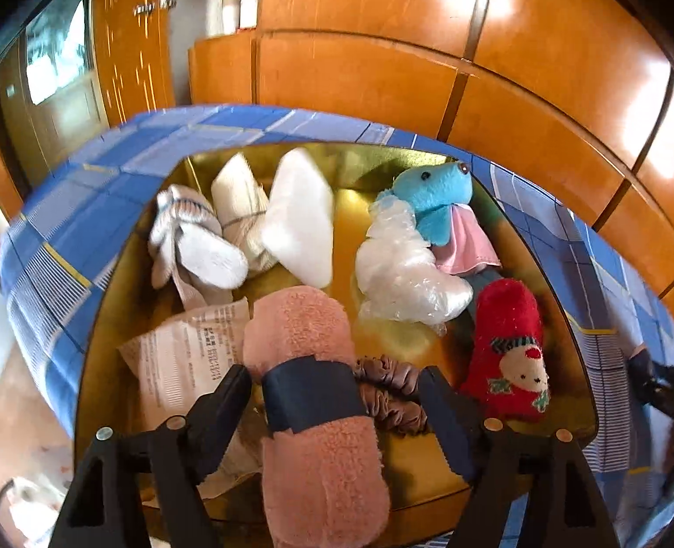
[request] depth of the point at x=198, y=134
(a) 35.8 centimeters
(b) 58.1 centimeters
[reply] (a)
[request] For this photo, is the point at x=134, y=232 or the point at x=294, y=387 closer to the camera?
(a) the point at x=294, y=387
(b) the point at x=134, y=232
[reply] (a)
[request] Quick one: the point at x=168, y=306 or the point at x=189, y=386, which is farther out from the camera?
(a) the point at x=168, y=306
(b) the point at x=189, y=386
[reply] (a)
